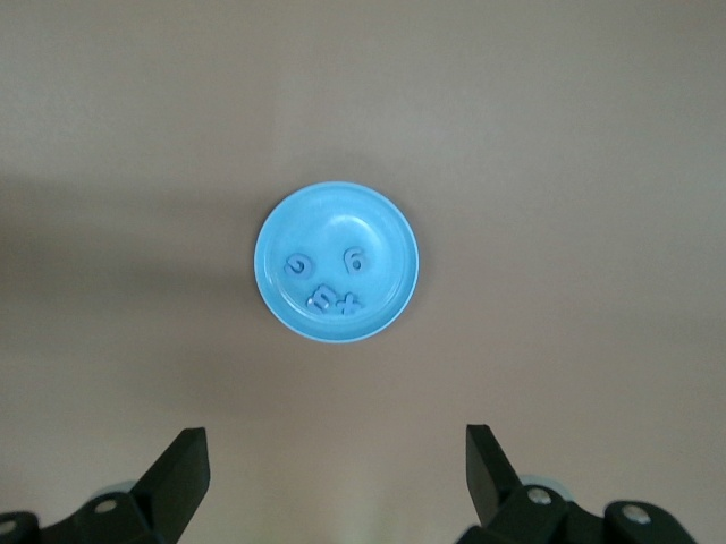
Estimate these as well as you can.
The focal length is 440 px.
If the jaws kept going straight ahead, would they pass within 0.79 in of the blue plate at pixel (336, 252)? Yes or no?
no
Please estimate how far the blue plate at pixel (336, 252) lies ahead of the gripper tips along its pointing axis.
about 38.8 cm
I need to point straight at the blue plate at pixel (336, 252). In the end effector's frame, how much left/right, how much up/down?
left by 2.2 cm; up by 4.2 cm
